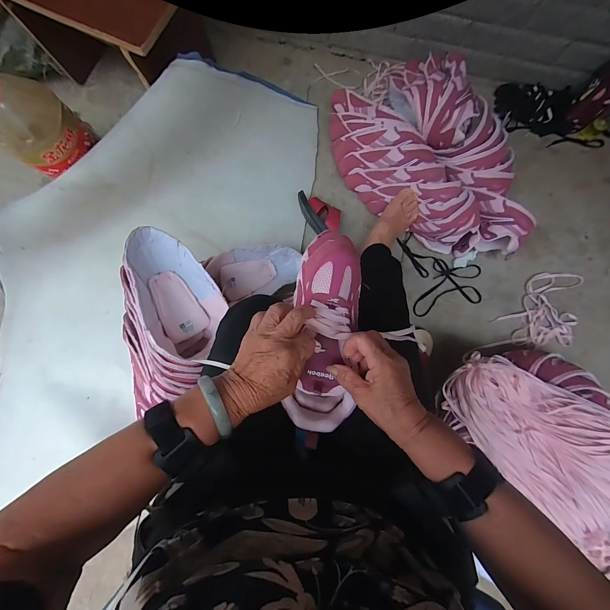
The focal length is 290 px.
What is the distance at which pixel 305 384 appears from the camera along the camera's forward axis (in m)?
0.361

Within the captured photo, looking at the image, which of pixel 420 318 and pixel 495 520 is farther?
pixel 420 318

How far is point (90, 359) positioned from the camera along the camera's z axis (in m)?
0.784

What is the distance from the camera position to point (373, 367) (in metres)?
0.302

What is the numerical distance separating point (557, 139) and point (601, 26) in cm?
22.8

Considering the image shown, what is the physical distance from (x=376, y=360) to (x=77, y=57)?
1148mm

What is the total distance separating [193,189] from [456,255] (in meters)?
0.729

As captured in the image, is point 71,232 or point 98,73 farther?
point 98,73

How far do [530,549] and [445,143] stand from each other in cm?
74.2

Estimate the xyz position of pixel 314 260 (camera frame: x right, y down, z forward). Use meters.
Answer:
(0.014, -0.063, 0.406)

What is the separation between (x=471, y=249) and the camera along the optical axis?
0.753 m

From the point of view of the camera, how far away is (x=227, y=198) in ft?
2.595

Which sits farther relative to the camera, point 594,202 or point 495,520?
point 594,202

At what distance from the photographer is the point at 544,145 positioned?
781mm

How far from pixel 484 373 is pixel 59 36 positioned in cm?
131.8

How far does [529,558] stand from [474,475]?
0.203ft

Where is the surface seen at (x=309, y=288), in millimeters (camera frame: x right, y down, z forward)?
(7, -23, 395)

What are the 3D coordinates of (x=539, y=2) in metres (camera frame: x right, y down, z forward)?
(0.501, -0.647, 0.610)

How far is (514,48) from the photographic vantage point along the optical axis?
0.703 m

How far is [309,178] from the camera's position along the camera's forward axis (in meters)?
0.806

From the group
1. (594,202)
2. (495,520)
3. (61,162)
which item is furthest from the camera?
(594,202)

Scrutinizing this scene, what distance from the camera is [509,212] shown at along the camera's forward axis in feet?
2.149

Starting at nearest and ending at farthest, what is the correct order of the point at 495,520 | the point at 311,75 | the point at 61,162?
the point at 495,520, the point at 61,162, the point at 311,75
